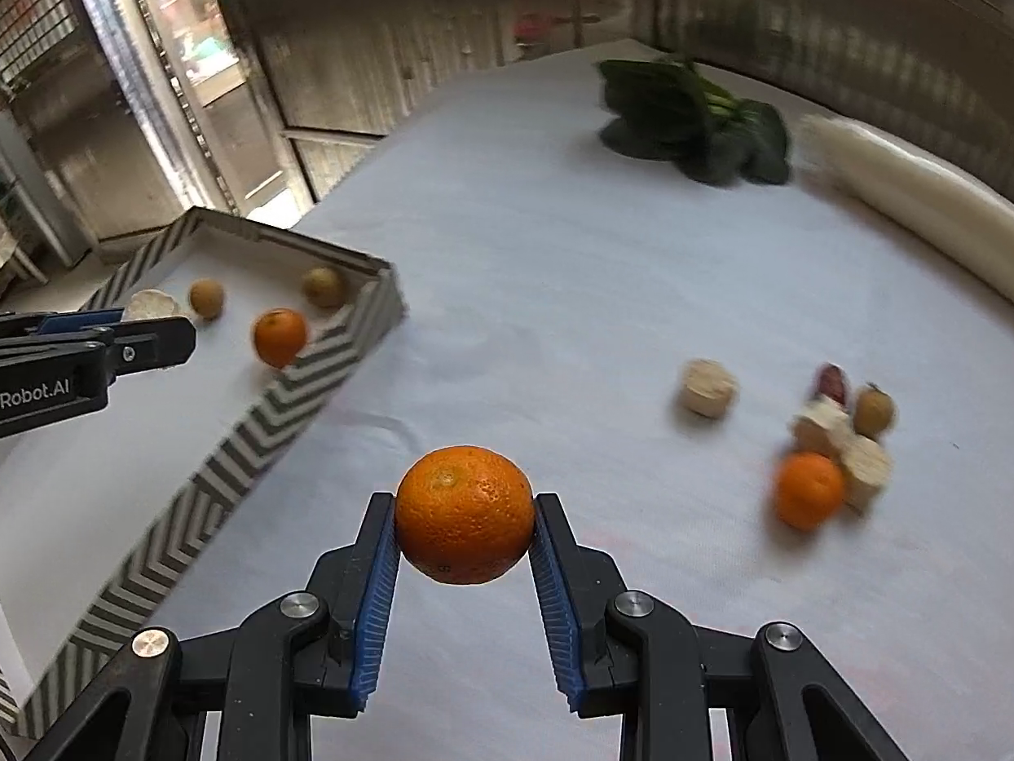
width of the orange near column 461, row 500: 0.03 m
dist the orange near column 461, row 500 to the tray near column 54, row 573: 0.28 m
